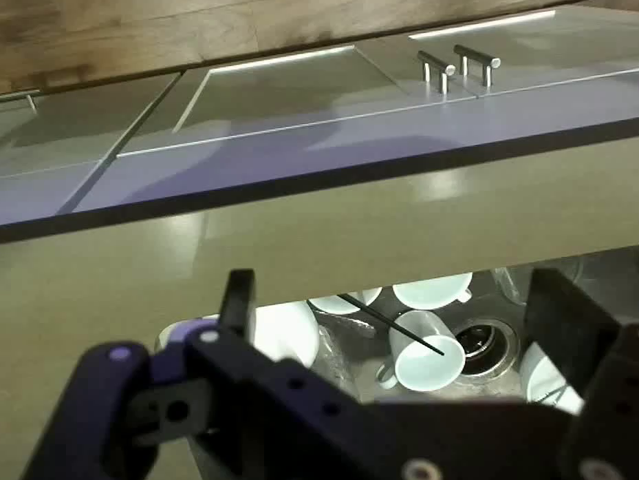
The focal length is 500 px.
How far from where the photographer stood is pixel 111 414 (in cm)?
8.9

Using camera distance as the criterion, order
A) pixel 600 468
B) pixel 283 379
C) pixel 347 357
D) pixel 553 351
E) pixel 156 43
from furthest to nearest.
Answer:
pixel 156 43
pixel 347 357
pixel 553 351
pixel 283 379
pixel 600 468

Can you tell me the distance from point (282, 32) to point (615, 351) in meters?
0.940

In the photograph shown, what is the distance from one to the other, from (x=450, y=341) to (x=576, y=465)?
0.713 metres

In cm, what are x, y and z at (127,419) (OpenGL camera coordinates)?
(-3.4, -3.2, -8.8)

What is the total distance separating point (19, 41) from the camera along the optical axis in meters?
0.914

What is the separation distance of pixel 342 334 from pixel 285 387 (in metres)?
0.692

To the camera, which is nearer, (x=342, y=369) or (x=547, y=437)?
(x=547, y=437)

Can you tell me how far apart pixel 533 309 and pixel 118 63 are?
0.971 meters

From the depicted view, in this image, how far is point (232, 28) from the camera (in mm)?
934

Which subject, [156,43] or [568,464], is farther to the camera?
[156,43]

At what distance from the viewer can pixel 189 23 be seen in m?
0.925

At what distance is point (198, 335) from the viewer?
115 millimetres

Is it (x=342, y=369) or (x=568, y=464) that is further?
(x=342, y=369)

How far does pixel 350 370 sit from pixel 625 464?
2.467ft

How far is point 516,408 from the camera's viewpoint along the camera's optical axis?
9.7cm

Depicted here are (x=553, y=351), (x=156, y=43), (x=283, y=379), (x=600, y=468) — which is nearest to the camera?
(x=600, y=468)

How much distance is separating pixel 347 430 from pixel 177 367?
0.048 metres

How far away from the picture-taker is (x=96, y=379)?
98 millimetres

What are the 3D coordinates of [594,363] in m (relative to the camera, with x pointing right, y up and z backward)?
(0.069, -0.031, -0.130)

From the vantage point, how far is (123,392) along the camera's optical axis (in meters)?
0.096

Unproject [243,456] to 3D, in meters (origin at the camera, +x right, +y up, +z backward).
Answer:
(-0.015, -0.043, -0.100)

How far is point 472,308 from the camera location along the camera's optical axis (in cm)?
88.8
